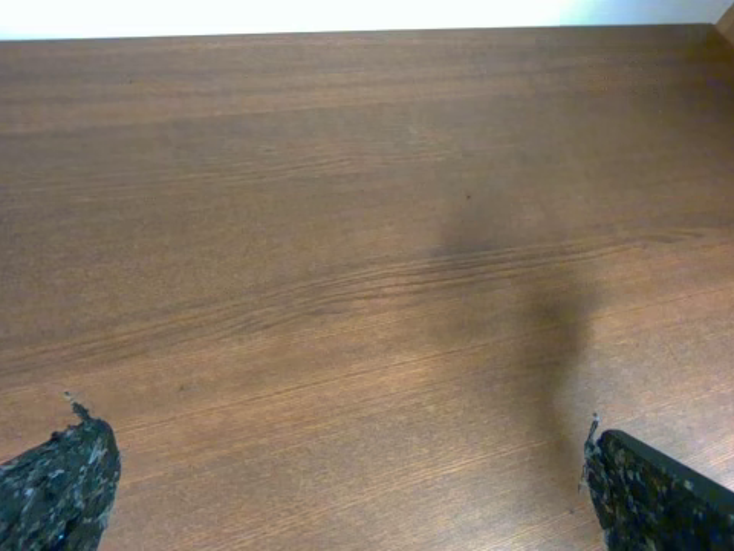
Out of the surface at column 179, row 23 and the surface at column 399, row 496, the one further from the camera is the surface at column 179, row 23.
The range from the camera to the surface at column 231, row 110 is 58.5cm.
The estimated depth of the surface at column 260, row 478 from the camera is 40.0cm.
